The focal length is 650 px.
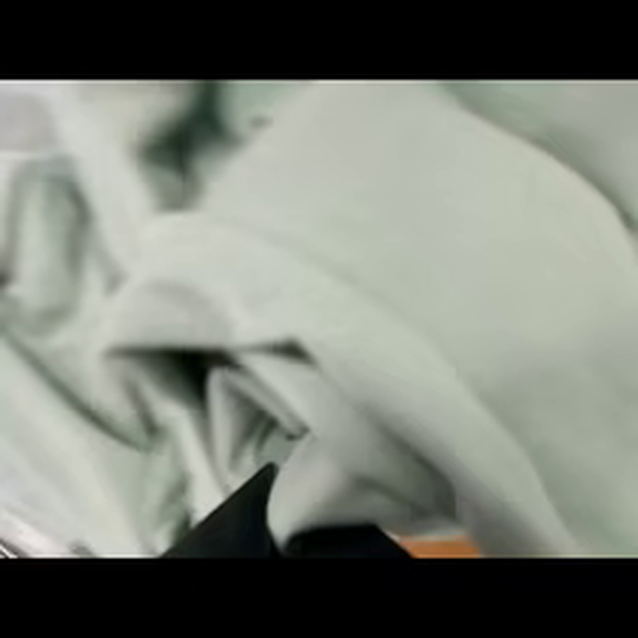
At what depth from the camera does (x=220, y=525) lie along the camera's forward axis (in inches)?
5.78

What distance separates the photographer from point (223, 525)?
0.481ft

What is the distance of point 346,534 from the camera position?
0.138 m
